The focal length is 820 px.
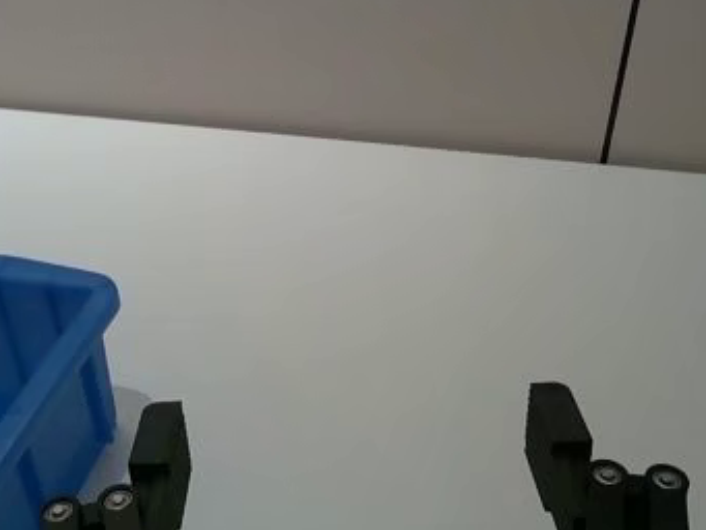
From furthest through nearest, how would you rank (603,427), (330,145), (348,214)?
(330,145) > (348,214) > (603,427)

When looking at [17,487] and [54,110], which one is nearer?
[17,487]

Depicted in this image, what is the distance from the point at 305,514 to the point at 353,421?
0.051 m

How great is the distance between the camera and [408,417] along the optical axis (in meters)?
0.362

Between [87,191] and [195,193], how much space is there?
0.067 m

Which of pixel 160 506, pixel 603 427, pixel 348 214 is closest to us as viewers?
pixel 160 506

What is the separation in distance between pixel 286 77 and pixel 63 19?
0.161 metres

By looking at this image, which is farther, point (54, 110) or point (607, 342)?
point (54, 110)

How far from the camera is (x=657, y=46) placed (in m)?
0.491

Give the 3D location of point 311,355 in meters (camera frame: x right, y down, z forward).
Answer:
(-0.020, 0.042, 0.392)

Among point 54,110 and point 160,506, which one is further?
point 54,110

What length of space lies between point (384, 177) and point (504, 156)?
0.284 feet

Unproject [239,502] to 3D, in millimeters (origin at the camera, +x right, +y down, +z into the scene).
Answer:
(-45, 93, 327)

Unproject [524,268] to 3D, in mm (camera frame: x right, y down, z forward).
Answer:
(93, 1, 446)

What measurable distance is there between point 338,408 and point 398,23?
26.3cm

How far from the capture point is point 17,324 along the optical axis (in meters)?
0.335

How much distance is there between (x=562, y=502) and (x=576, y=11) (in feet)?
1.300

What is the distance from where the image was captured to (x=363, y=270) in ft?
1.459

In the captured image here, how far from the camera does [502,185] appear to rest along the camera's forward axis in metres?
0.515

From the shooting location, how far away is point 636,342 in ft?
1.314

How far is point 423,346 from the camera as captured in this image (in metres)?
0.398

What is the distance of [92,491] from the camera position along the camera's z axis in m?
0.327

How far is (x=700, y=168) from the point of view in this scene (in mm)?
535
